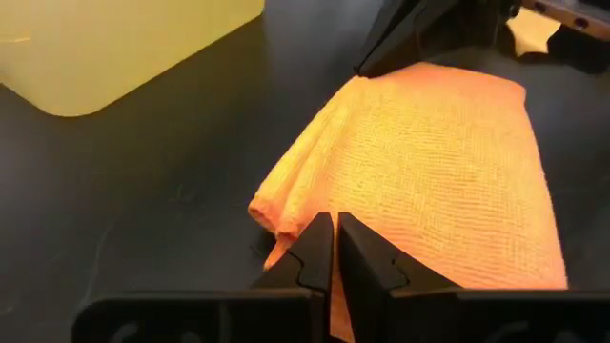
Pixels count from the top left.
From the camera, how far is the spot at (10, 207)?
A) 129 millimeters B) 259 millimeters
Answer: A
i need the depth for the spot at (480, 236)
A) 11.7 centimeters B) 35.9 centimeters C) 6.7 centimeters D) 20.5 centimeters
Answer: A
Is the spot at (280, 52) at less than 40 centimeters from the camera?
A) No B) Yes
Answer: B
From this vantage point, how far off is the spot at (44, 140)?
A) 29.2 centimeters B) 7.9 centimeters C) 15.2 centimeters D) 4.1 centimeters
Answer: C
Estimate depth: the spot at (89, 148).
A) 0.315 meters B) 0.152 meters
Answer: B
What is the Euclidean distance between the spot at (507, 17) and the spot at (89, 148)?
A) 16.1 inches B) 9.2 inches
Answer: B
